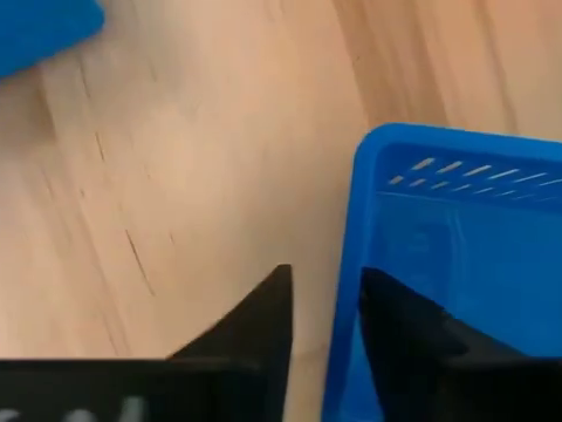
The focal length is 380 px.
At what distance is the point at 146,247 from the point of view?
0.144 m

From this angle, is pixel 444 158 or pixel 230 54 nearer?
pixel 444 158

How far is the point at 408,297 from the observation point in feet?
0.273

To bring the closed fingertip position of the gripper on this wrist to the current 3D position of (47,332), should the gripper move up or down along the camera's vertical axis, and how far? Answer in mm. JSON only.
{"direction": "down", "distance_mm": 27}

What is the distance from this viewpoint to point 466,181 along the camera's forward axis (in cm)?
11.2

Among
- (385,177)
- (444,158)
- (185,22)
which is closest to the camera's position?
(444,158)

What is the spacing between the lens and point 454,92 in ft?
0.450

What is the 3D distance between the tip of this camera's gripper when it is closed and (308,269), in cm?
3.4

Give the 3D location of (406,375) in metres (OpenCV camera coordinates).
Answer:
(0.024, 0.032, 0.071)

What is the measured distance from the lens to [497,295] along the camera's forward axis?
0.132m

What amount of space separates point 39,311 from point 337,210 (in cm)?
12.0

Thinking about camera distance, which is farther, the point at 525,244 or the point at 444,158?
the point at 525,244

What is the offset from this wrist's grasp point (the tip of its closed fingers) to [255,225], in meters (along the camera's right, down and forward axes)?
(-0.024, -0.014, 0.034)

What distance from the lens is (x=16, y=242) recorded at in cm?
14.6

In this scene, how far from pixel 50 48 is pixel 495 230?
0.169 metres

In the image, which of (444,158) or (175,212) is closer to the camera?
(444,158)

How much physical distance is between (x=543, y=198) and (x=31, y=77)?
184 mm

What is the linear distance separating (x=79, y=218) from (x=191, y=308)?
54 mm

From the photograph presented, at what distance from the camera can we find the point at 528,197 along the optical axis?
121mm

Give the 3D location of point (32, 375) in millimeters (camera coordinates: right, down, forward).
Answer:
(-23, 15, 35)

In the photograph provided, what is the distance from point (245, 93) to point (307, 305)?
8.2 cm

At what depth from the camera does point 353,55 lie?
0.138 metres

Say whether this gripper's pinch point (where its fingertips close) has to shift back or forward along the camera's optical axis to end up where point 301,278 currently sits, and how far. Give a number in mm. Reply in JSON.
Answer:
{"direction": "forward", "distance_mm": 34}

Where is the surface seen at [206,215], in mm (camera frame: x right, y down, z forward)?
(-27, 2, 143)

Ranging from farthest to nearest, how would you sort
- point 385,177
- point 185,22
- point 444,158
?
point 185,22 → point 385,177 → point 444,158

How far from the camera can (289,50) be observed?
0.139 m

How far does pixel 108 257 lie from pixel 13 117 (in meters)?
0.062
